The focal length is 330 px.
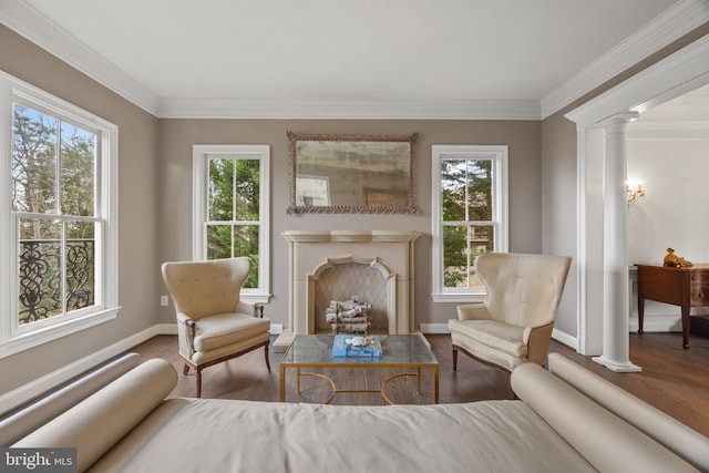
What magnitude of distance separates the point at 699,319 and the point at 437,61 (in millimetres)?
4213

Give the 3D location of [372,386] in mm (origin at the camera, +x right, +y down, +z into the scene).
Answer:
(142, 1165, 2562)

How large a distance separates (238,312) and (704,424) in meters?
3.43

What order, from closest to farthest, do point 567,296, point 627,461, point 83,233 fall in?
point 627,461 < point 83,233 < point 567,296

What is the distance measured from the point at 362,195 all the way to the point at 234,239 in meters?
1.64

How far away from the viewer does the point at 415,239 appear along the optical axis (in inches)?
154

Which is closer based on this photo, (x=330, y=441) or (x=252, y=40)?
(x=330, y=441)

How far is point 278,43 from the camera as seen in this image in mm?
2723

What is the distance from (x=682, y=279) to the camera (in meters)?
3.44

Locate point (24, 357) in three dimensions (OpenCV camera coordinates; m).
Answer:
(-2.34, 0.86, 2.33)

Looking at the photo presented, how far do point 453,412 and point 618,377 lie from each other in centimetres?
247

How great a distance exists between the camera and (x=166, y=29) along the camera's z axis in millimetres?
2549

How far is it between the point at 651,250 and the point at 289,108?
4759 millimetres

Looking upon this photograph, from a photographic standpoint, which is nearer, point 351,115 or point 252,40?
point 252,40

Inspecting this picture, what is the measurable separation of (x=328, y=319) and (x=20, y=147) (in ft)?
9.49

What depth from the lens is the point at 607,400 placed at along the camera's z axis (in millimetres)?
1115

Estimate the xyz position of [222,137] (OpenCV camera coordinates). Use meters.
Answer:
(-1.57, -1.17, 3.91)

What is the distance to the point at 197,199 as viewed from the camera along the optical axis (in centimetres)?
390

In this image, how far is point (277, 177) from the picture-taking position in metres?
3.91

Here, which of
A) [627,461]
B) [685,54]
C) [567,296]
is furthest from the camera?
[567,296]

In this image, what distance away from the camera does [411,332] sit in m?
3.66

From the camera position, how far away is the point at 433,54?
2.89m

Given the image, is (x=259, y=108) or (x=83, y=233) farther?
(x=259, y=108)
